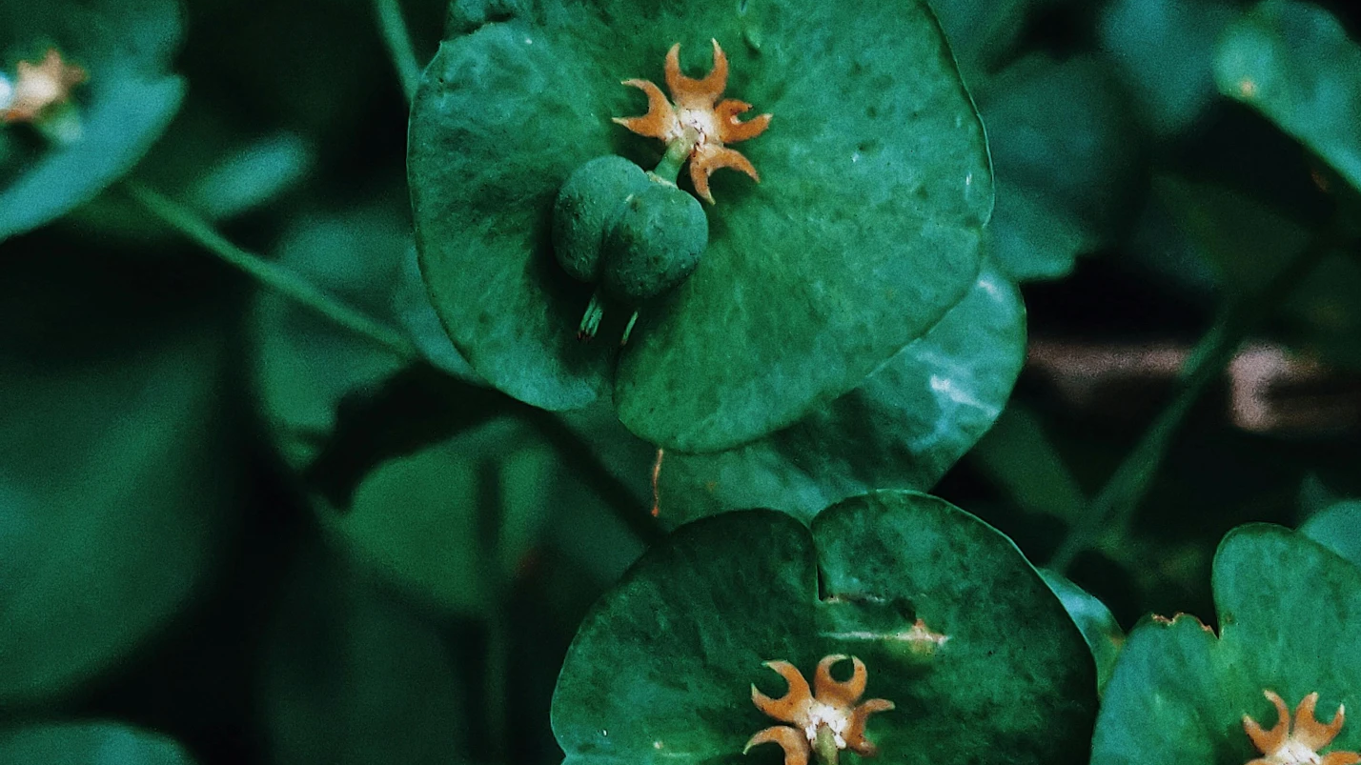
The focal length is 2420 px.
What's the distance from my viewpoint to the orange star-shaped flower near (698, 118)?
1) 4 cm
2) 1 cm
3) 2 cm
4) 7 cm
4) 7 cm
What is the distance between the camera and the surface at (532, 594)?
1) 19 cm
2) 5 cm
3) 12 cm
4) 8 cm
3) 12 cm
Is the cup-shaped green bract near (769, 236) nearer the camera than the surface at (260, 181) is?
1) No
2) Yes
2) Yes
